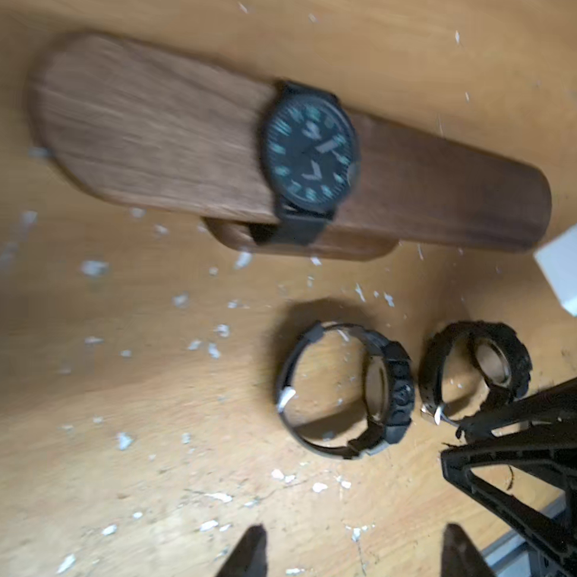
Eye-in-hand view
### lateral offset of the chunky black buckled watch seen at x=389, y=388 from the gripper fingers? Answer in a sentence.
Lining my fingers up with the chunky black buckled watch seen at x=389, y=388 takes a sideways move of 2.5 cm to the right.

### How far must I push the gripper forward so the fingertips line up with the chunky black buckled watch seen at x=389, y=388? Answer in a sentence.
Depth-wise, along the approach, the chunky black buckled watch seen at x=389, y=388 lies in front of the fingers by 12.0 cm.

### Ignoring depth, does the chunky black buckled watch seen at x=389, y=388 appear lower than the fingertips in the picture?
No.

